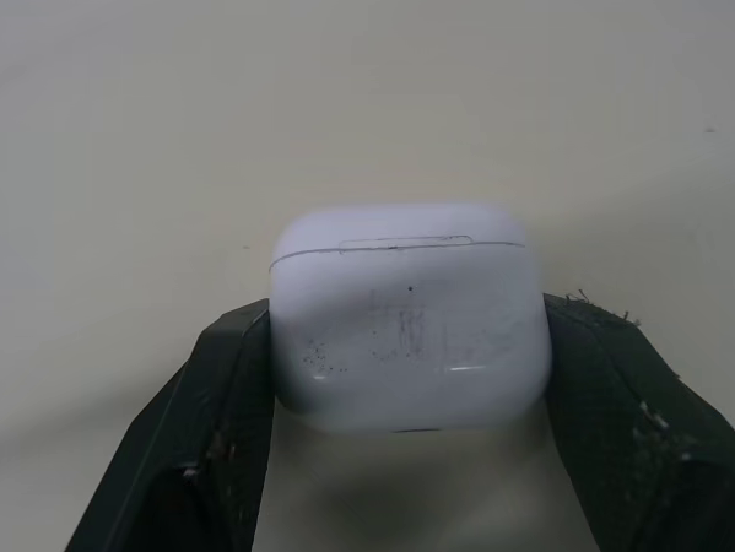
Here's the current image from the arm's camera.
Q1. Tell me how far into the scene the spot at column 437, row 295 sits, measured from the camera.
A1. 3.2 inches.

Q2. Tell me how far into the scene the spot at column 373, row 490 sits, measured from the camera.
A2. 3.6 inches.

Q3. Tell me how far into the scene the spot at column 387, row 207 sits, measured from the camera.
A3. 3.6 inches.

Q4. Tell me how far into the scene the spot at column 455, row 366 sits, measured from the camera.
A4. 3.1 inches.

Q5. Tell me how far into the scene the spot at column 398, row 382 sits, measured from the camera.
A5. 3.1 inches.

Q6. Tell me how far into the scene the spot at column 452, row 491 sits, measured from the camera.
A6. 3.6 inches.

